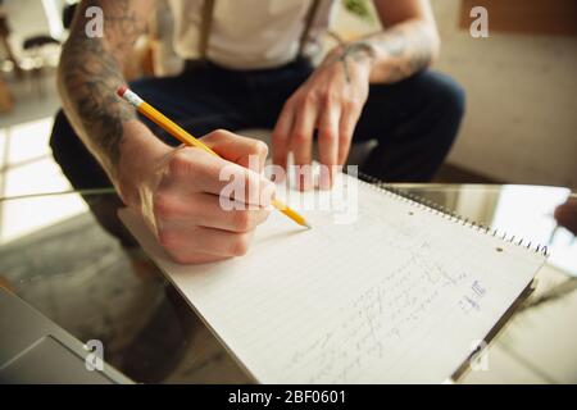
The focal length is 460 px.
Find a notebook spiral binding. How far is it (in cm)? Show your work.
Pixel: (449, 214)
Edges: (357, 176), (546, 255)
Span in pixels = √((546 − 357)² + (255 − 176)²) = 205 px
Real span ≈ 17.7 cm
Distance = focal length × real span ÷ span in pixels = 460 × 17.7 ÷ 205 = 39.7 cm
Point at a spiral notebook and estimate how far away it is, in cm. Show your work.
Pixel: (354, 290)
Edges: (185, 297), (531, 278)
Span in pixels = √((531 − 185)² + (297 − 278)²) = 347 px
Real span ≈ 23.0 cm
Distance = focal length × real span ÷ span in pixels = 460 × 23.0 ÷ 347 = 30.5 cm
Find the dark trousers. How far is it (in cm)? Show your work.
Pixel: (262, 99)
Edges: (58, 118), (462, 114)
Span in pixels = √((462 − 58)² + (118 − 114)²) = 404 px
Real span ≈ 52.0 cm
Distance = focal length × real span ÷ span in pixels = 460 × 52.0 ÷ 404 = 59.2 cm
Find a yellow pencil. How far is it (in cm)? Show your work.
Pixel: (191, 140)
Edges: (119, 89), (309, 227)
Span in pixels = √((309 − 119)² + (227 − 89)²) = 235 px
Real span ≈ 16.4 cm
Distance = focal length × real span ÷ span in pixels = 460 × 16.4 ÷ 235 = 32.1 cm
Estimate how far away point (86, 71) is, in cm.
45.9
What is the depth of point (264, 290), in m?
0.309
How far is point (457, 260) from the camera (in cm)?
32.9
